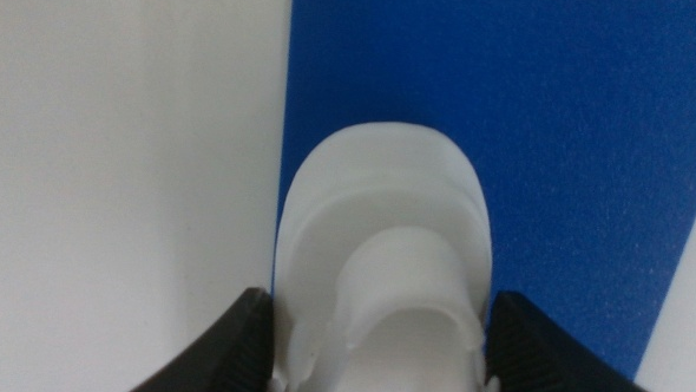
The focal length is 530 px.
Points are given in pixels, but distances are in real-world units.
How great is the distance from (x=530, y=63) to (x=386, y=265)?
54 millimetres

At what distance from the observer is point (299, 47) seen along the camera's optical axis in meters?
0.117

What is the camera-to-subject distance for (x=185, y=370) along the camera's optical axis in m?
0.081

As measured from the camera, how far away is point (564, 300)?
136 millimetres

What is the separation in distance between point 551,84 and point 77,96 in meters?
0.107

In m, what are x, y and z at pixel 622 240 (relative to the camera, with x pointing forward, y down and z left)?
(0.129, 0.011, -0.066)

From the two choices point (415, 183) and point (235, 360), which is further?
point (415, 183)

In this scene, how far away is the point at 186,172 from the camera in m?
0.129

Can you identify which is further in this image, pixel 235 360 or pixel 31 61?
pixel 31 61

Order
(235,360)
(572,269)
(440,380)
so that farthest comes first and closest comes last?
(572,269) → (440,380) → (235,360)

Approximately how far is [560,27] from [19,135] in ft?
0.414

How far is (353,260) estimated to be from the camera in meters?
0.115

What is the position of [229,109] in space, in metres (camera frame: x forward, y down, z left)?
(0.123, -0.020, 0.027)

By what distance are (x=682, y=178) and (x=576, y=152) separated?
25 millimetres

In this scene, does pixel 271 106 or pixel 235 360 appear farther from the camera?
pixel 271 106

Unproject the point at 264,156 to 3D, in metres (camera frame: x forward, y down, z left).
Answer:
(0.127, -0.009, 0.020)

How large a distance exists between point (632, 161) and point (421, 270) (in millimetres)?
57

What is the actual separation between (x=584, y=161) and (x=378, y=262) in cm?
5.4

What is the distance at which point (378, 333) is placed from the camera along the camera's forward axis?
0.103 m

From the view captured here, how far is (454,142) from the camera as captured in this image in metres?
0.123

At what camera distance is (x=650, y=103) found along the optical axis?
117 millimetres

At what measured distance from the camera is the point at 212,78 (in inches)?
4.75

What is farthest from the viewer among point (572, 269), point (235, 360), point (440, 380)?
point (572, 269)
